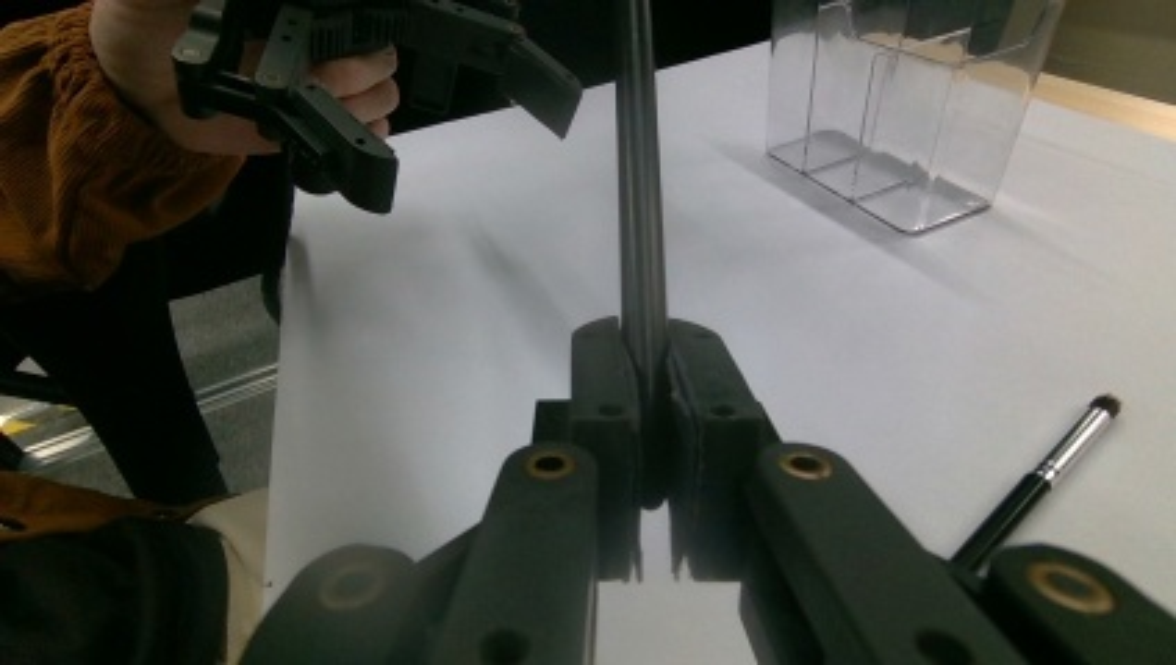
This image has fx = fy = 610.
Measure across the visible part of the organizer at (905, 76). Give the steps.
True span ≈ 13.0 cm
Opposite edges: (769, 116), (1022, 116)
Span in the image = 1022 − 769 = 253 px
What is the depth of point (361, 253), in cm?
36.8
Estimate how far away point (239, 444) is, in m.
1.16
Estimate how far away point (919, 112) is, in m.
0.27
